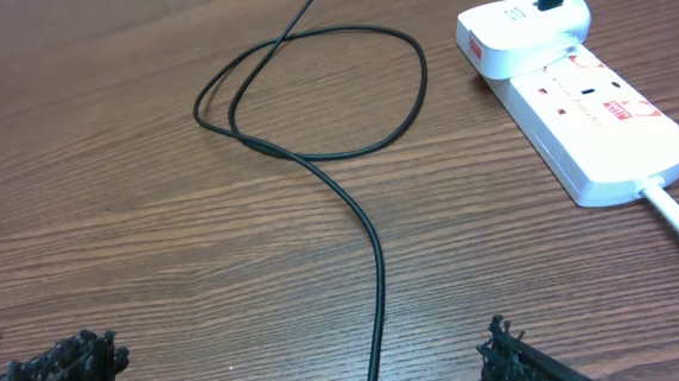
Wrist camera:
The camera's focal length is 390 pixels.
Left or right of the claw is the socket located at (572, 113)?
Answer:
Right.
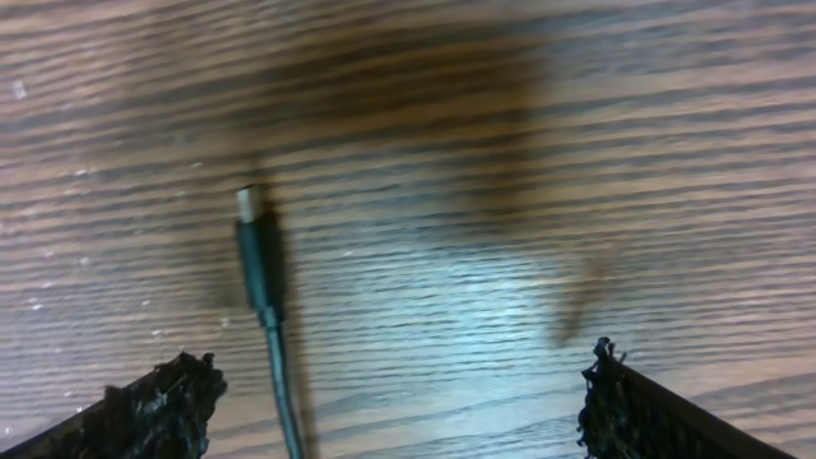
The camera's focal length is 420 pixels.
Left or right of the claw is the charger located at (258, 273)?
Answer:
Left.
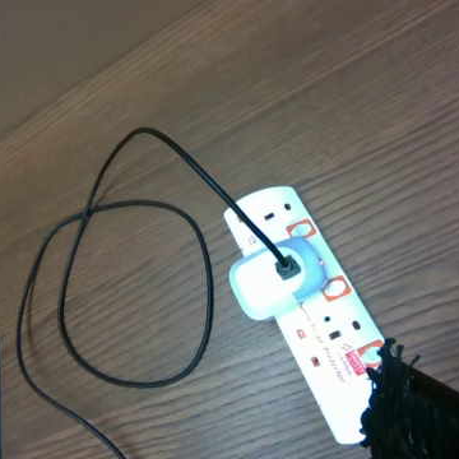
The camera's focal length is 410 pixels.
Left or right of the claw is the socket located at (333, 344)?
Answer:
Right.
